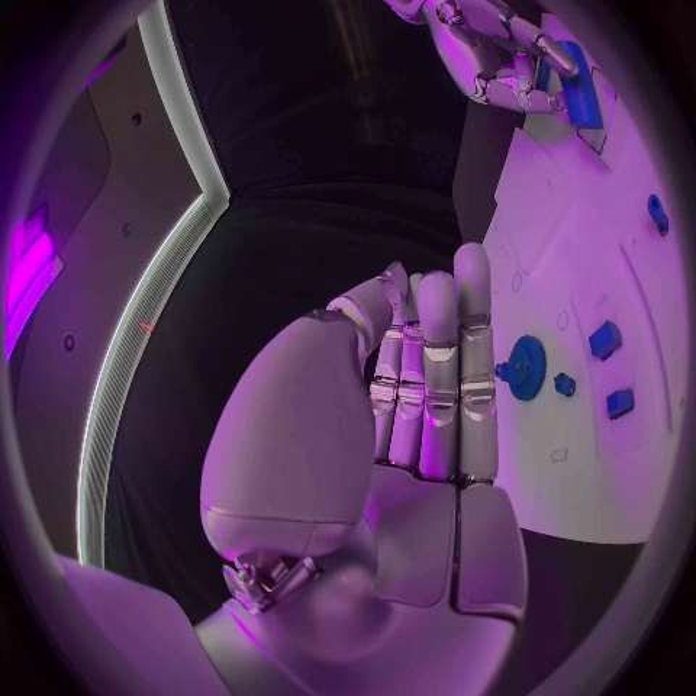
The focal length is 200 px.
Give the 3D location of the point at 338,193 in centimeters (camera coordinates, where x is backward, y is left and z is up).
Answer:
(-91.6, 6.8, 64.5)

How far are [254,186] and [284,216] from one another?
52.2cm

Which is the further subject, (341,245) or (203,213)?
(203,213)

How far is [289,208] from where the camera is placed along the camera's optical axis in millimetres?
996

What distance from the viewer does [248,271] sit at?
90.9 centimetres

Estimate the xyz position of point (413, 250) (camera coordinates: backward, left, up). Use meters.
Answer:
(-0.717, -0.244, 0.306)

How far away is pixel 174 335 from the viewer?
0.916m

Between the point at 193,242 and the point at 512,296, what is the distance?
1.810 m

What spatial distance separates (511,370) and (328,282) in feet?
2.228

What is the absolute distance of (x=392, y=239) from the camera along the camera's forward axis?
0.754 m

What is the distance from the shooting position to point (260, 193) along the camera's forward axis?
114.2 centimetres

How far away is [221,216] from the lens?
1239 millimetres

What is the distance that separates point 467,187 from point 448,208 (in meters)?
0.340

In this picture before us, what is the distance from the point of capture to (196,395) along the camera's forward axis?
755mm

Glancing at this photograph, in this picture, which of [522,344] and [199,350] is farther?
[199,350]

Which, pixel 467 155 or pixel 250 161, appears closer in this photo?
pixel 467 155

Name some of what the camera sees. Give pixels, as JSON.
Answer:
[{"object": "pale light strip", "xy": [123, 393]}]

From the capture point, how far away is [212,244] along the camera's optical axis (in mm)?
1124
